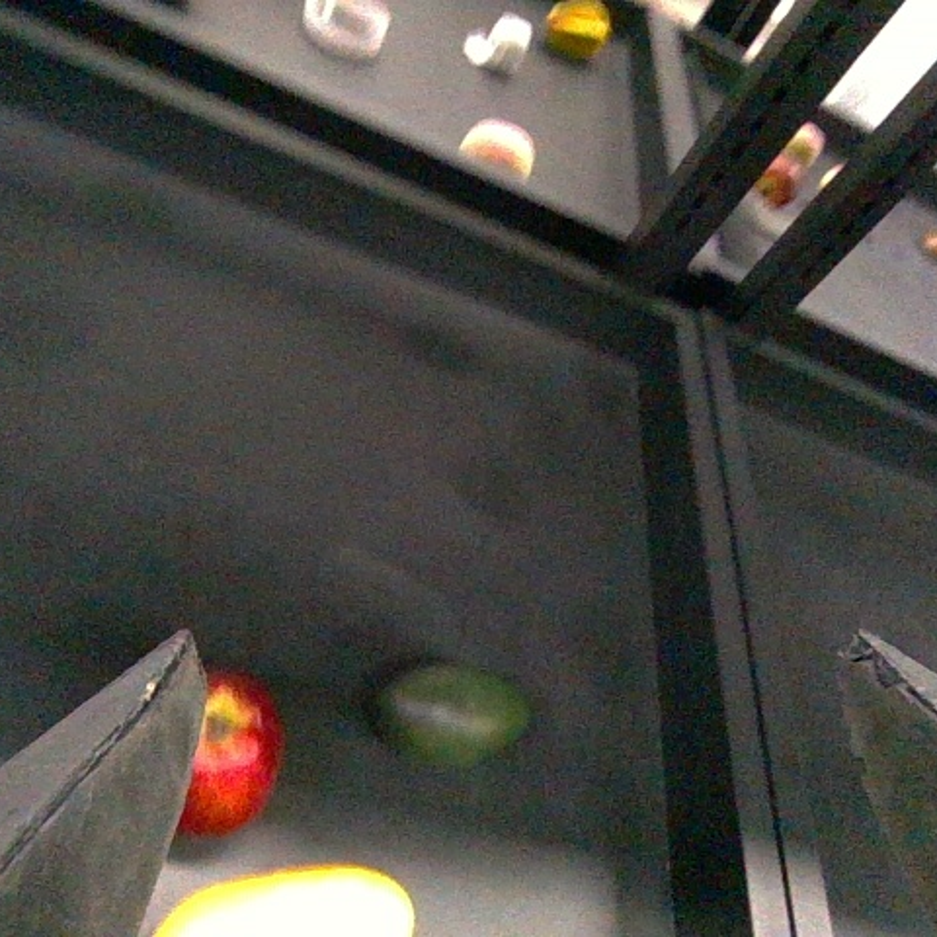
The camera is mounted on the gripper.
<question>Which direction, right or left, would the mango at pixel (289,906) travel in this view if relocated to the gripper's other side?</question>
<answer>Right</answer>
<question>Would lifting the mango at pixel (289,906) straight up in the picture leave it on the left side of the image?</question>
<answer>Yes</answer>
